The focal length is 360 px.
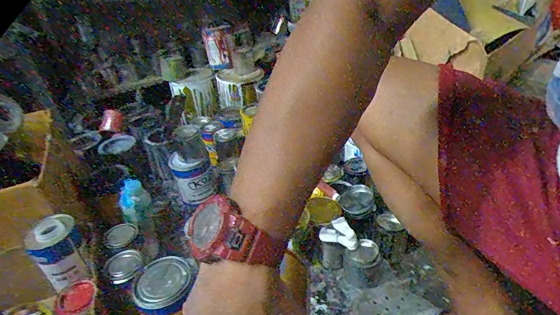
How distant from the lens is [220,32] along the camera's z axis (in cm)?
123.0

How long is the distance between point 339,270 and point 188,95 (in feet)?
2.508

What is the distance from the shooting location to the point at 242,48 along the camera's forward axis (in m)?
1.225

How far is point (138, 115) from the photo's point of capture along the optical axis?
121.7cm

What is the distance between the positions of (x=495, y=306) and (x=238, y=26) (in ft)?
3.784

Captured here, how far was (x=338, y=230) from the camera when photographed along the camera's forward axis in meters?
0.742

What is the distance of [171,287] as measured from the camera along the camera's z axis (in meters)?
0.598

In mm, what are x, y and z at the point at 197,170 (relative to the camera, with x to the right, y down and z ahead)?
(-213, 33, 924)

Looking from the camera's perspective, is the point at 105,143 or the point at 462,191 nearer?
the point at 462,191

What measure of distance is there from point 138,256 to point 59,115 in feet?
1.839

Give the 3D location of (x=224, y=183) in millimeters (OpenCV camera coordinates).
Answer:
(-150, 69, 967)

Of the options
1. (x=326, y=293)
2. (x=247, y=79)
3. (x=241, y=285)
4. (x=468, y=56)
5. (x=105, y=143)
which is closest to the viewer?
(x=241, y=285)

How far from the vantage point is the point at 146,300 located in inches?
22.64

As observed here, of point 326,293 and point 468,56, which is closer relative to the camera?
point 326,293

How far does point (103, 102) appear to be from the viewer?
42.78 inches

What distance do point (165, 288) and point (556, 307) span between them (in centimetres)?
52.8

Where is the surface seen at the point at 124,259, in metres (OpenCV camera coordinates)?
(-0.287, 0.189, 0.663)

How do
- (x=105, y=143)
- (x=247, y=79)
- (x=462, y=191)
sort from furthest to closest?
(x=247, y=79) → (x=105, y=143) → (x=462, y=191)

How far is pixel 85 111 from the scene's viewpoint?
1021 mm

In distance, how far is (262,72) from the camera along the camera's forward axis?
124.3 cm

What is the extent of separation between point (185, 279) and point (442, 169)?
442mm

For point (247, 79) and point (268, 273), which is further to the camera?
point (247, 79)

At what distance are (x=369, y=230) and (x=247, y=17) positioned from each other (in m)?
0.986
